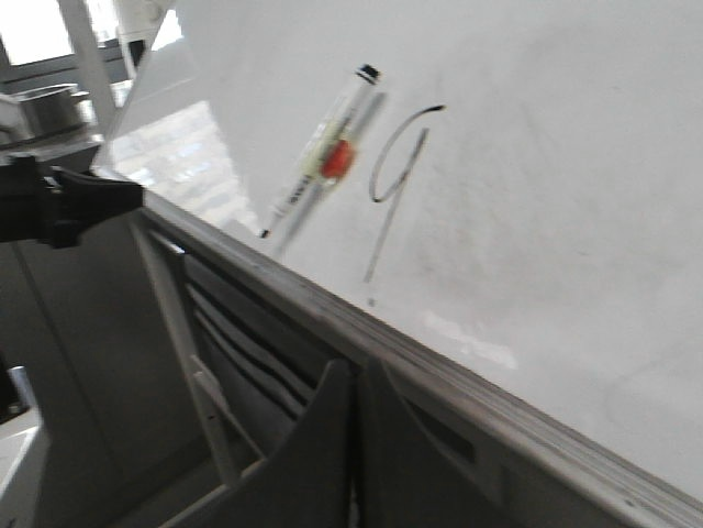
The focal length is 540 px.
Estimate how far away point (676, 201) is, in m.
0.218
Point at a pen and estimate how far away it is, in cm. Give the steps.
Position in the image: (323, 147)
Edge pixels: (306, 145), (345, 169)
Size in pixels = √((345 − 306)² + (169 − 145)²) = 46 px
Physical size ≈ 3.2 cm
Distance from the camera = focal length × physical size / size in pixels = 540 × 3.2 / 46 = 37.6 cm
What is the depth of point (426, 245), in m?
0.302
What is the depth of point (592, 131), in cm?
25.3
